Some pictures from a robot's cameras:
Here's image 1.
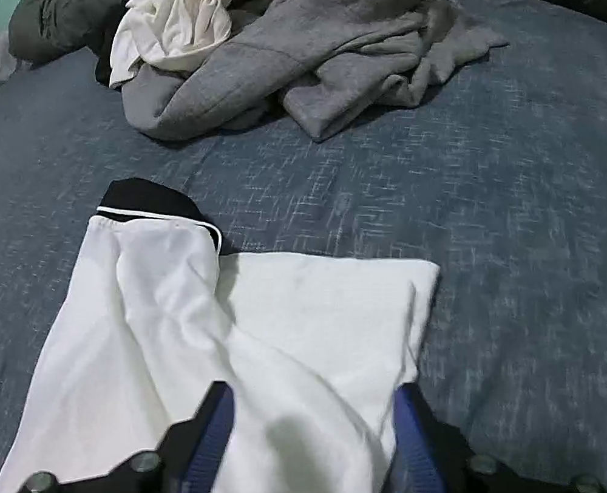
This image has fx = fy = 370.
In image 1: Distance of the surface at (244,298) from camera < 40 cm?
yes
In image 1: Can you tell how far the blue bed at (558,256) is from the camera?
17.6 cm
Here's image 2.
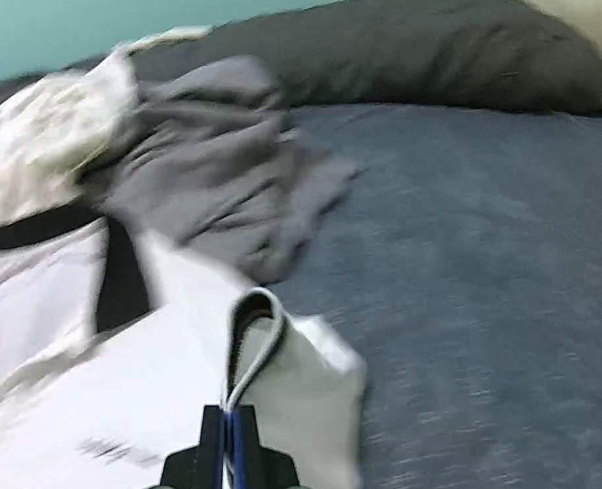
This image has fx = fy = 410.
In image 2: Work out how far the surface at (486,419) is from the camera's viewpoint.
21.0 cm
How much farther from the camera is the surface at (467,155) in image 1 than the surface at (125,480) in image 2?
5.7 cm
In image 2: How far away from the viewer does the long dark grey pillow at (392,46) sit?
57.8 cm
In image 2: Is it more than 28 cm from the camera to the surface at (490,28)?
yes
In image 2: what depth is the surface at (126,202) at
34.4 cm
